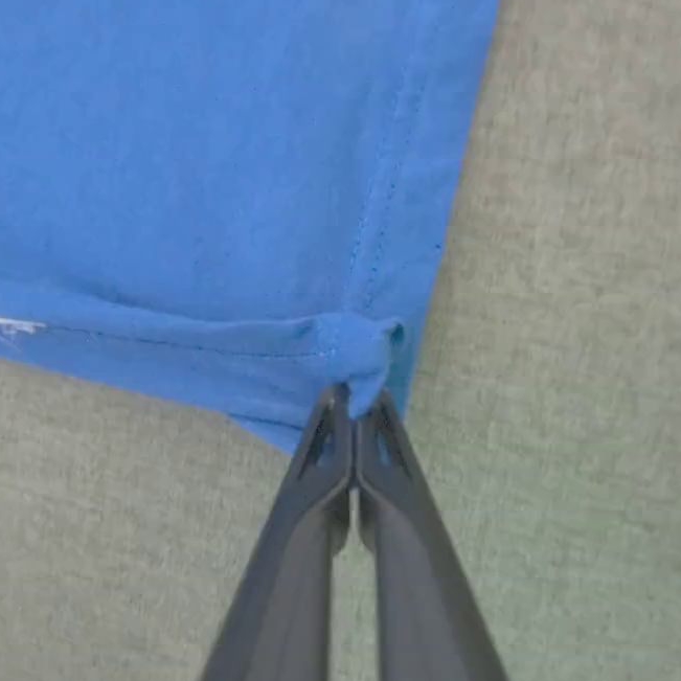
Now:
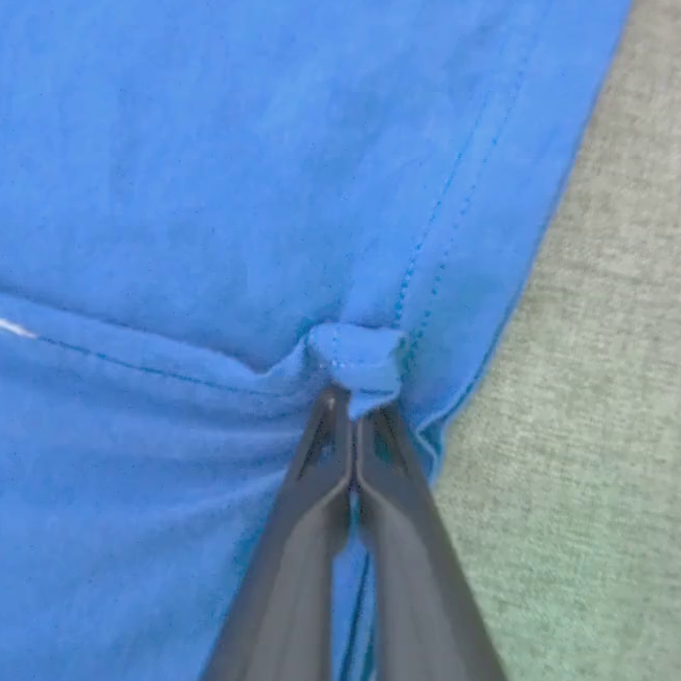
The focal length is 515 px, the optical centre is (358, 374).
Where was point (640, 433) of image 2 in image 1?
out of view
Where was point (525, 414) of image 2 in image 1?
[607, 124]
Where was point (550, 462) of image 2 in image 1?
[631, 163]
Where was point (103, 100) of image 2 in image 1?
out of view
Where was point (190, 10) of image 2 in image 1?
out of view
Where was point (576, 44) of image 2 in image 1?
out of view
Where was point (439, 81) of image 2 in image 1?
out of view
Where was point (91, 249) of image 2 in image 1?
[237, 14]
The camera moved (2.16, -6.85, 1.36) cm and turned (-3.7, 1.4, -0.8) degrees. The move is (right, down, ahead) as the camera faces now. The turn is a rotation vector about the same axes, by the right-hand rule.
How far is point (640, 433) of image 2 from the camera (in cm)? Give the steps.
Match in image 1: out of view, so can't triangulate
Depth: about 9.4 cm
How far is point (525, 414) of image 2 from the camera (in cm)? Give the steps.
Match in image 1: (607, 124)
Lens distortion: small
Corrected for the turn = (607, 124) rotated by (3.7, -1.4, 0.8) degrees = (604, 88)
Disparity in y = 88 - 414 = -326 px
Pixels from centre = 88 - 374 = -286 px
Depth = (focal length * move down - pixels from centre * move ahead) / disparity = (515 * (-6.85) - (-286) * 1.36) / (-326) = (-3527.75 - (-388.96)) / (-326) = -3138.79 / (-326) = 9.6 cm
